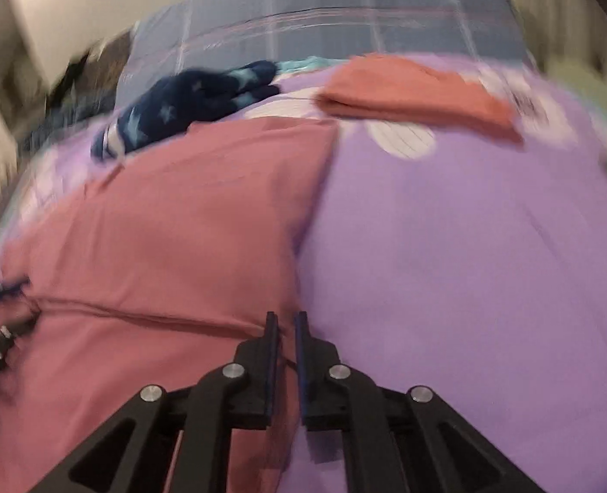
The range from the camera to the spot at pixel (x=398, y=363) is 8.6 cm.
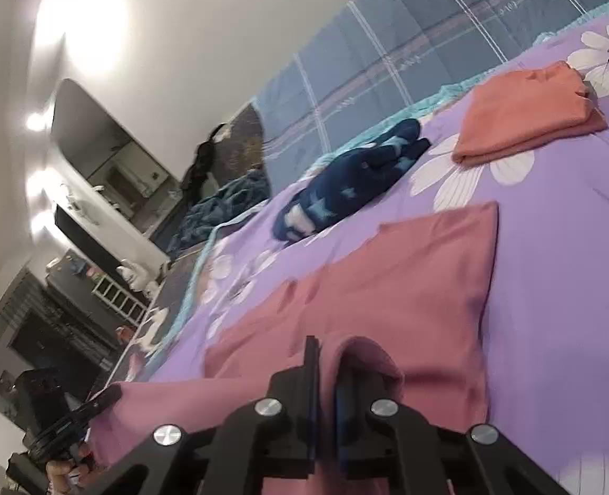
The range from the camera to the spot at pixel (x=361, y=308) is 31.9 cm.
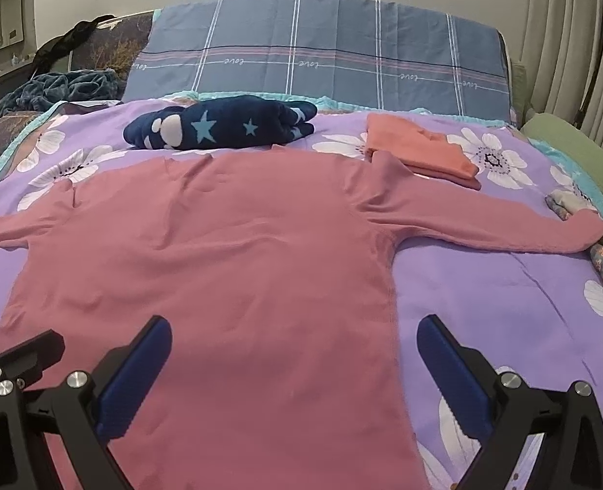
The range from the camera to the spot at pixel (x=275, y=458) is 15.2 cm.
